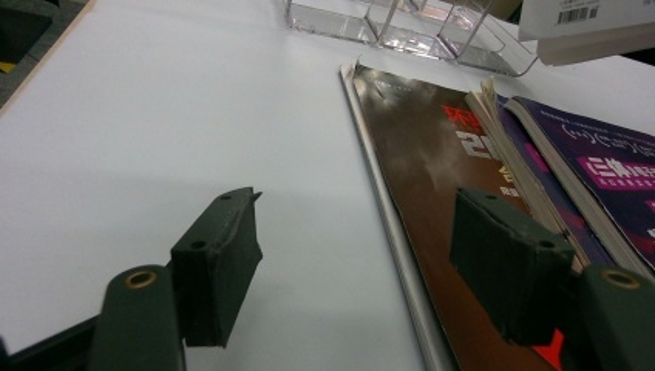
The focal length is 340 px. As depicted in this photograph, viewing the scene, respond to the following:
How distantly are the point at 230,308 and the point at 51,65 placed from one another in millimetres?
160

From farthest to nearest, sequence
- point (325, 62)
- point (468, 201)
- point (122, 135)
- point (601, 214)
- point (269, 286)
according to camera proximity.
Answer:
point (325, 62), point (601, 214), point (122, 135), point (269, 286), point (468, 201)

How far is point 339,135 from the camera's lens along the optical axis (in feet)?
0.612

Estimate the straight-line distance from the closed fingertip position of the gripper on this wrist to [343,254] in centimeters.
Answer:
3.2

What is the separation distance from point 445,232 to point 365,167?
0.167 ft

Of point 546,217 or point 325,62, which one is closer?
point 546,217

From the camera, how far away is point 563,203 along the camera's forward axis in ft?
0.596

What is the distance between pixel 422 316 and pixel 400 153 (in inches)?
3.48

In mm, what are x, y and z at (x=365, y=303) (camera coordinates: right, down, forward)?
(15, 44, 125)

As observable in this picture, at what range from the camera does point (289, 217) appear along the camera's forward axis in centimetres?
14.0

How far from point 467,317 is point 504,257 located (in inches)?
2.55

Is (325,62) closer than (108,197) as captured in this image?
No

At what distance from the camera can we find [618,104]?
372 millimetres

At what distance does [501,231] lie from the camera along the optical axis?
0.076 meters

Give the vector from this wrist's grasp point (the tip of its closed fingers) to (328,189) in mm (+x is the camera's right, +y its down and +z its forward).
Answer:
(-9, -5, 45)

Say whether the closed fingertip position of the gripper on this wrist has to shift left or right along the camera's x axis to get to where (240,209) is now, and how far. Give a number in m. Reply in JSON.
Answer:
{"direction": "left", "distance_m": 0.032}

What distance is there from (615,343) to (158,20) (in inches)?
9.89

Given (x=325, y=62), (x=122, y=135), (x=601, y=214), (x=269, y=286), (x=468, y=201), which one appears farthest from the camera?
(x=325, y=62)

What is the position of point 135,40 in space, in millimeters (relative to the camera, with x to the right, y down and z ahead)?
(-108, -82, 188)

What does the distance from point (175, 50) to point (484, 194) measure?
18.4 centimetres

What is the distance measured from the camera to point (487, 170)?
0.650 ft

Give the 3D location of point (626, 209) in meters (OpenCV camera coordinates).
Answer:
(0.166, 0.013, 0.183)

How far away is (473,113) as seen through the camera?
24.0 centimetres

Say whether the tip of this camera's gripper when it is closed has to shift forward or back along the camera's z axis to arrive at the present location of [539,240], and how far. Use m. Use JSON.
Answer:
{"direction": "back", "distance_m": 0.045}

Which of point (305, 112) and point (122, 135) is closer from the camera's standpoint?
point (122, 135)

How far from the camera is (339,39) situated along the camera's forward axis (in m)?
0.268

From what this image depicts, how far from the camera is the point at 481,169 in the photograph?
197mm
